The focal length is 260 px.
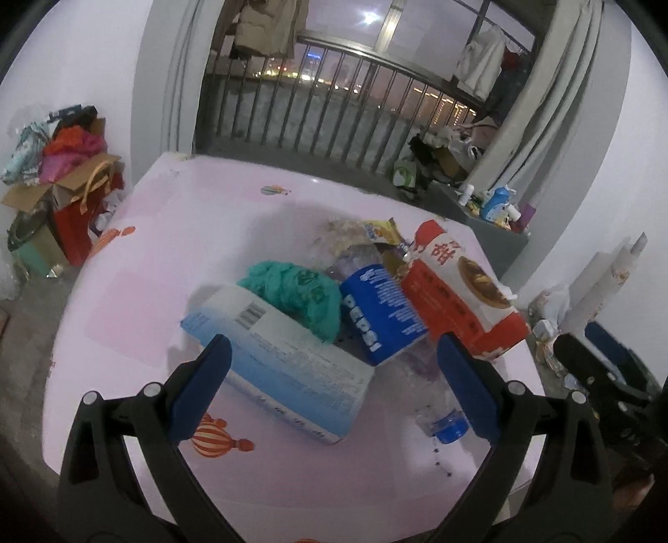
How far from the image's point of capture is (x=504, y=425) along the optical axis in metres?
0.05

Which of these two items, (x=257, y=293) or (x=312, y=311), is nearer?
(x=312, y=311)

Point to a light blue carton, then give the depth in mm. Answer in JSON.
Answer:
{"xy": [288, 368], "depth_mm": 176}

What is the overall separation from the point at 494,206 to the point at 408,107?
1374 mm

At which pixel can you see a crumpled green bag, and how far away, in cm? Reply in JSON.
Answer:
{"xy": [301, 293], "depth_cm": 20.1}

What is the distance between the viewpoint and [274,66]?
1520 millimetres

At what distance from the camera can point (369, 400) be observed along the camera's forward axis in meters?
0.20

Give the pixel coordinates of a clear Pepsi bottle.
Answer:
(380, 318)

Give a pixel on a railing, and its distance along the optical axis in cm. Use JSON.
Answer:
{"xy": [334, 125], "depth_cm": 191.8}

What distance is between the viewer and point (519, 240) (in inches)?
41.73

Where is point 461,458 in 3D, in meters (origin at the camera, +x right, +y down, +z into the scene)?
(0.119, 0.178, 0.172)

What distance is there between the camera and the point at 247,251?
30.0cm

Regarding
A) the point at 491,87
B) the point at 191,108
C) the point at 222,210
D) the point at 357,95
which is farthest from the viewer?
the point at 357,95

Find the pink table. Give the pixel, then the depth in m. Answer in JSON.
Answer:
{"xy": [175, 259], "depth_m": 0.252}

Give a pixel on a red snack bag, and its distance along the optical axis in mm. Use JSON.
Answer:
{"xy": [459, 293], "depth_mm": 214}

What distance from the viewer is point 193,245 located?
275 mm

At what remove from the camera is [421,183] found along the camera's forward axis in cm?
178.5

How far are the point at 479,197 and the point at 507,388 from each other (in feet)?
4.30

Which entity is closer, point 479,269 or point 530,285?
point 479,269

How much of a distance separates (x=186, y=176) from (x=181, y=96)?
78.3cm

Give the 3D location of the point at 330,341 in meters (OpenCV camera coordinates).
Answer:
(-0.003, 0.057, 0.197)

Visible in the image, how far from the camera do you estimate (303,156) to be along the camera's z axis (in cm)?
201.7

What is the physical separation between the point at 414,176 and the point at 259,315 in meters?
2.04
